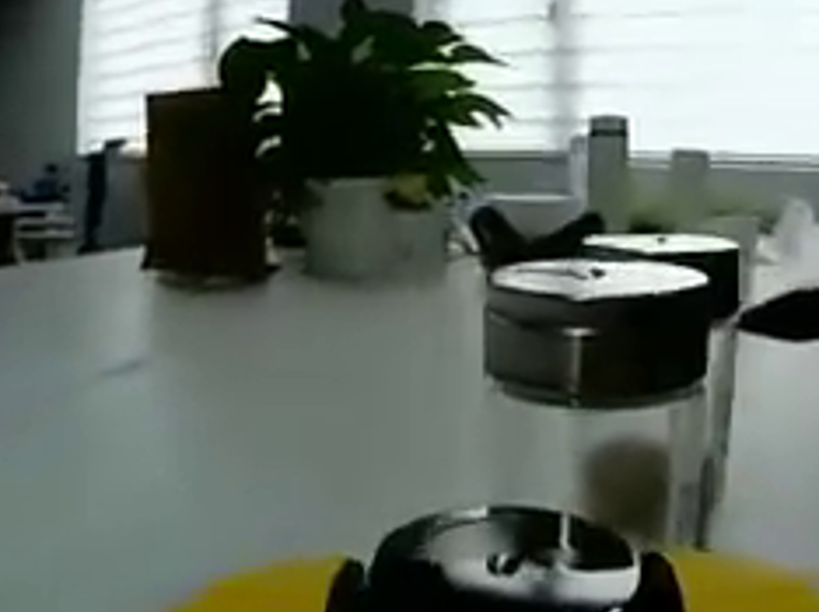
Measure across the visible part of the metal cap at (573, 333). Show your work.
Actual size ≈ 5.2 cm
Edge pixels: (484, 333), (708, 333)
Size in the image = 708 − 484 = 224 px
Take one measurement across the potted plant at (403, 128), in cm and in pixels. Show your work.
Actual size ≈ 30.3 cm
Edge pixels: (267, 182), (486, 96)
Size in the image = √((486 − 267)² + (182 − 96)²) = 235 px
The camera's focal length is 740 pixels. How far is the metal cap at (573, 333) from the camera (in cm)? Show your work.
Distance from the camera = focal length × actual size ÷ size in the image = 740 × 5.2 ÷ 224 = 17.2 cm
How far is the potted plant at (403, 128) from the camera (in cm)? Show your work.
Distance from the camera = focal length × actual size ÷ size in the image = 740 × 30.3 ÷ 235 = 95.4 cm
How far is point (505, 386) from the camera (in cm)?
16.4
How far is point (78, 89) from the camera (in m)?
3.61
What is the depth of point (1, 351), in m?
0.51
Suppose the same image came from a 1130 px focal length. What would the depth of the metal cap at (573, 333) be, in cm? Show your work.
Distance from the camera = focal length × actual size ÷ size in the image = 1130 × 5.2 ÷ 224 = 26.2 cm
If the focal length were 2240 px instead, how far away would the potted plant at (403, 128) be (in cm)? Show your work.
Distance from the camera = focal length × actual size ÷ size in the image = 2240 × 30.3 ÷ 235 = 288.8 cm
